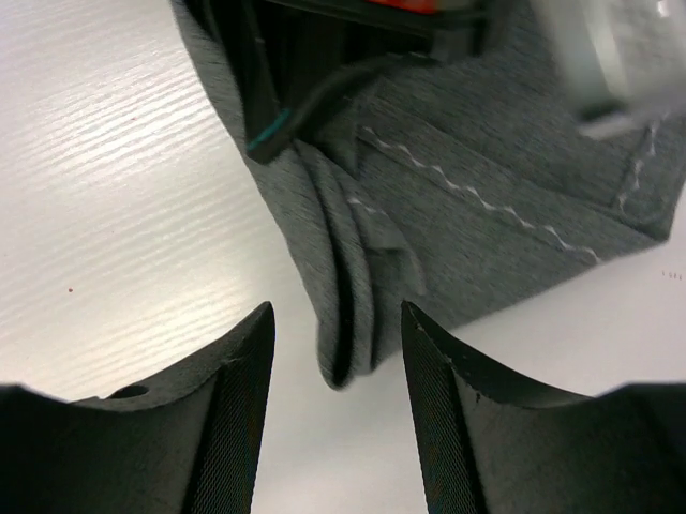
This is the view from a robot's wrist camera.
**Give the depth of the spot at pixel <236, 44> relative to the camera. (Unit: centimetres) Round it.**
About 17 centimetres.

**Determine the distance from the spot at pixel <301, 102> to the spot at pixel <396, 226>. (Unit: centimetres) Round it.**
About 9 centimetres.

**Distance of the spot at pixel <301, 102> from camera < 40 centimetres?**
Yes.

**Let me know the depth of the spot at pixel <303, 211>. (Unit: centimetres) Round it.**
About 21 centimetres.

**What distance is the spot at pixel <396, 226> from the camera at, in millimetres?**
About 229 millimetres.

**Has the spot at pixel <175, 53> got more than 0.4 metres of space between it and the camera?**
No.

